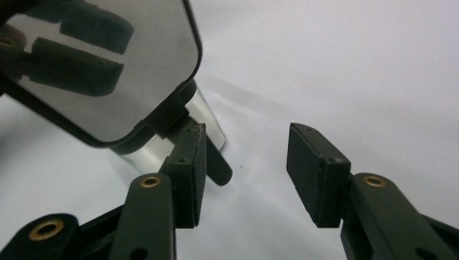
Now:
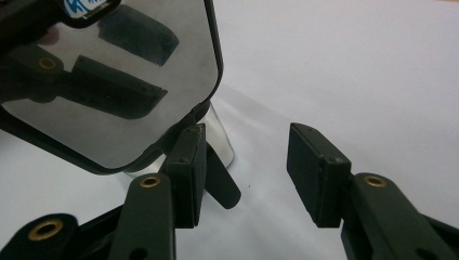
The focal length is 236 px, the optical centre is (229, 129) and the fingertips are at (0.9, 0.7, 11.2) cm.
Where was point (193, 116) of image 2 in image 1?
[179, 96]
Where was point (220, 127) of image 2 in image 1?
[209, 112]
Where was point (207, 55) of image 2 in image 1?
[185, 33]
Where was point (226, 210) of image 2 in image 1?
[220, 187]
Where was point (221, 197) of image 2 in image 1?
[215, 177]
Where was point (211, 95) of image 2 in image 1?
[193, 74]
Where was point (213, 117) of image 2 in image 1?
[201, 101]
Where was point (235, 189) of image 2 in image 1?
[228, 170]
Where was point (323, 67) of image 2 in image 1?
[307, 53]
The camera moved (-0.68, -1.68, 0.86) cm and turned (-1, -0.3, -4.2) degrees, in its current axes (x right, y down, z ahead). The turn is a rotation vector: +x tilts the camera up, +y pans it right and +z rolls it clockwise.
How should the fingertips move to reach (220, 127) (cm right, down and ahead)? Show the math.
Same point in image 1: (209, 112)
Lens distortion: small
Without the rotation = (209, 112) rotated by (1, 0.3, 4.2) degrees = (212, 106)
Parallax in y = 106 − 127 = -21 px
Pixels from centre = 106 − 129 = -23 px
Depth = (focal length × move down − pixels from centre × move ahead) ÷ parallax = (236 × (-1.68) − (-23) × 0.86) ÷ (-21) = (-396.48 − (-19.78)) ÷ (-21) = -376.7 ÷ (-21) = 17.9 cm
Right of the camera = (x − centre x) × depth ÷ focal length = (220 − 229) × 17.9 ÷ 236 = -0.7 cm
Down from the camera = (y − centre y) × depth ÷ focal length = (127 − 129) × 17.9 ÷ 236 = -0.2 cm
Offset = (right, down, depth) − fingertips = (-0.7, -0.2, 17.9) − (0.9, 0.7, 11.2) = (-1.6, -0.9, 6.7) cm
Is that point where the fingertips would close? no
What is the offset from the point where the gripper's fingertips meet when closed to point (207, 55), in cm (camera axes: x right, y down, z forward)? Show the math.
Same point in image 1: (185, 33)
Lens distortion: small
Without the rotation = (185, 33) rotated by (1, 0.3, 4.2) degrees = (193, 25)
Parallax in y = 25 − 55 = -30 px
Pixels from centre = 25 − 129 = -104 px
Depth = (focal length × move down − pixels from centre × move ahead) ÷ parallax = (236 × (-1.68) − (-104) × 0.86) ÷ (-30) = (-396.48 − (-89.44)) ÷ (-30) = -307.04 ÷ (-30) = 10.2 cm
Right of the camera = (x − centre x) × depth ÷ focal length = (207 − 229) × 10.2 ÷ 236 = -1.0 cm
Down from the camera = (y − centre y) × depth ÷ focal length = (55 − 129) × 10.2 ÷ 236 = -3.2 cm
Offset = (right, down, depth) − fingertips = (-1.0, -3.2, 10.2) − (0.9, 0.7, 11.2) = (-1.9, -3.9, -1.0) cm
Is that point where the fingertips would close? no
